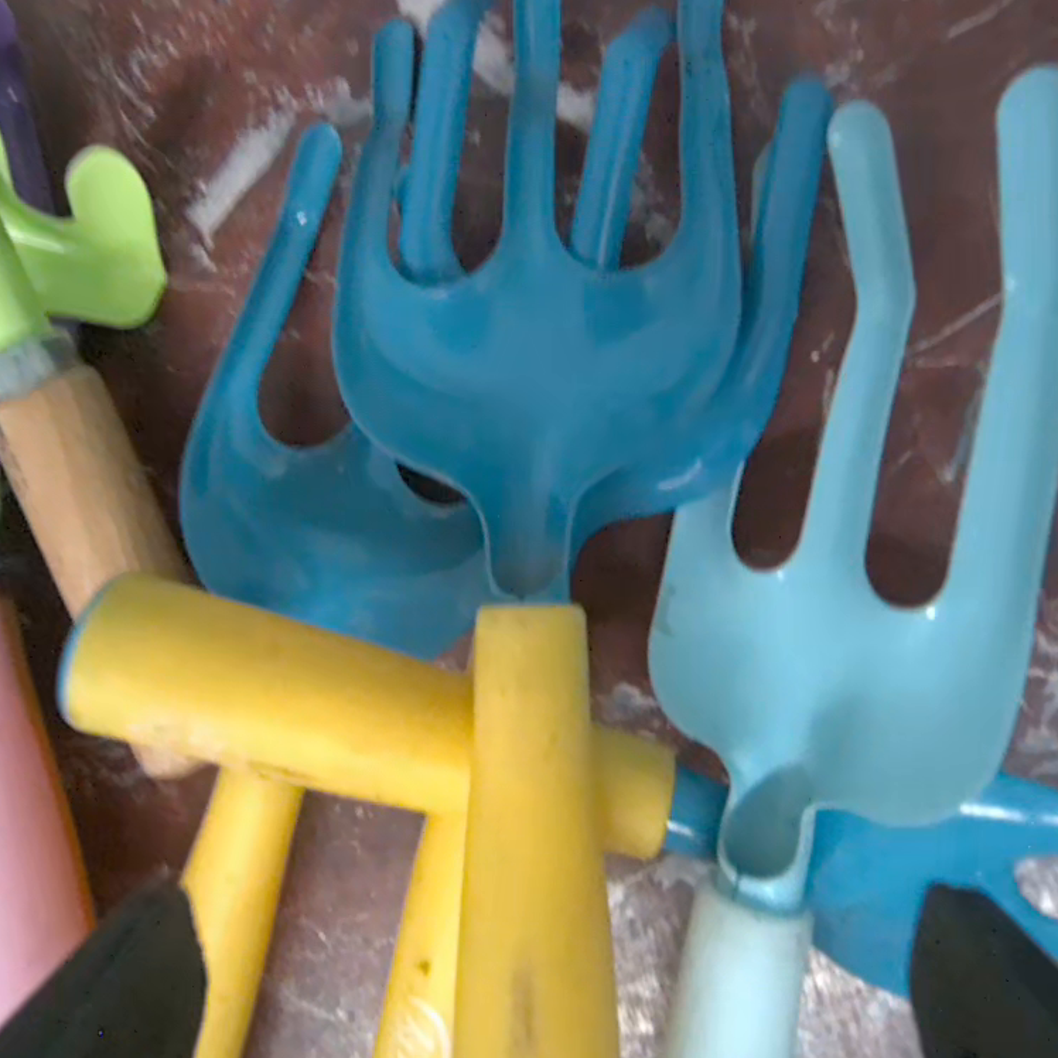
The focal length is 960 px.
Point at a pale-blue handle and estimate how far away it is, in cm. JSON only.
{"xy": [727, 1026], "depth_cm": 13.8}
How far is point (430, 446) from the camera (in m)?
0.163
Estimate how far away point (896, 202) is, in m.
0.173
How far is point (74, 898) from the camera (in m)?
0.197
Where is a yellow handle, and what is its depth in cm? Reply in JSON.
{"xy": [522, 883], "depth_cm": 13.2}
